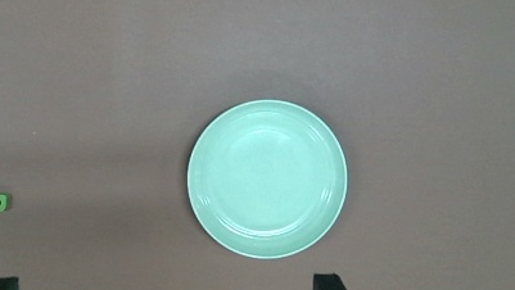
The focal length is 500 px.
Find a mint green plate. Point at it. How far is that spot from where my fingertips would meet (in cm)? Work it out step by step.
Where the fingertips would meet: at (166, 284), depth ≈ 16.4 cm
Mint green plate: at (266, 168), depth ≈ 63.4 cm
Ahead = object depth − fingertip depth = 63.4 − 16.4 = 47.0 cm
Right of the fingertips ≈ 9.6 cm
Down from the fingertips ≈ 2.3 cm
Straight-line distance = √(ahead² + right² + down²) = √(47.0² + 9.6² + 2.3²) = 48.0 cm
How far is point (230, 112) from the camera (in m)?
0.61
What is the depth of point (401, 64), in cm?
63.5
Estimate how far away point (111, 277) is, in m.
0.64
